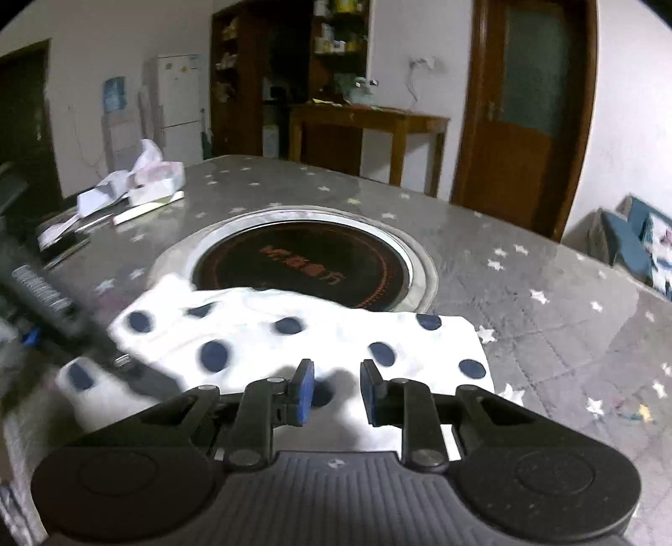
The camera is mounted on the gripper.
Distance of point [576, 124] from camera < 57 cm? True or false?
false
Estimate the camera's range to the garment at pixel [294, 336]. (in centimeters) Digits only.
18.8
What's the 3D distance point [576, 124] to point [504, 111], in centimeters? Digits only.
55.8
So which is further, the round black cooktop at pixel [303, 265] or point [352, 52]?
point [352, 52]
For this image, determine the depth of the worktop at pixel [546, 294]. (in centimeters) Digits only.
31.3
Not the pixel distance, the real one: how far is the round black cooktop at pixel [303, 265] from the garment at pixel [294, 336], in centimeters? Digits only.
17.2
